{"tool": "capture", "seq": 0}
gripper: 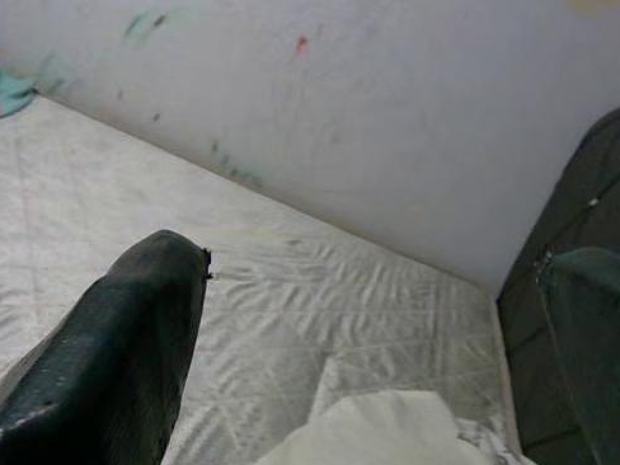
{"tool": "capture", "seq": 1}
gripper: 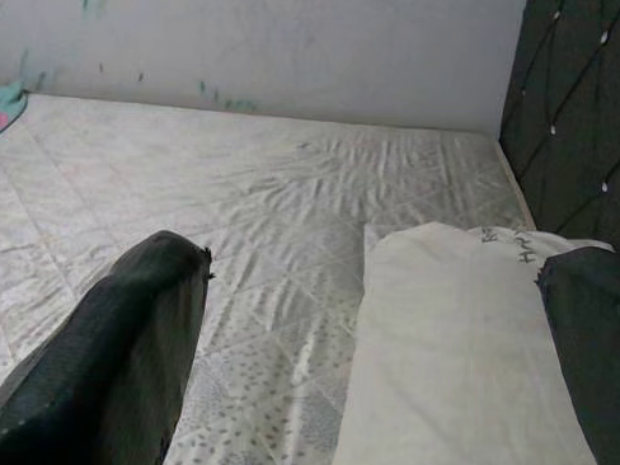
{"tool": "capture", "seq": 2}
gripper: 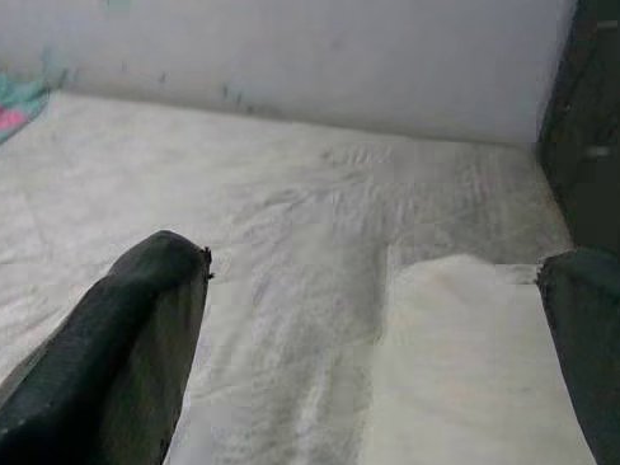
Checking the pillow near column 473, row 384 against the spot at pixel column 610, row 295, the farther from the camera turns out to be the pillow near column 473, row 384.
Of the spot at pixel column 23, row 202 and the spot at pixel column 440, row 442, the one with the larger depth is the spot at pixel column 23, row 202.
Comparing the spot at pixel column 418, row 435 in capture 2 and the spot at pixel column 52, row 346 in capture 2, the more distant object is the spot at pixel column 418, row 435 in capture 2.
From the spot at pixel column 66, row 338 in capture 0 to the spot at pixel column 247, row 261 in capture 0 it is 0.915m.
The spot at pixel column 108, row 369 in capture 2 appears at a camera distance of 0.062m.
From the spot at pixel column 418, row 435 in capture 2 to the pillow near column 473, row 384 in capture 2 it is 0.063m.
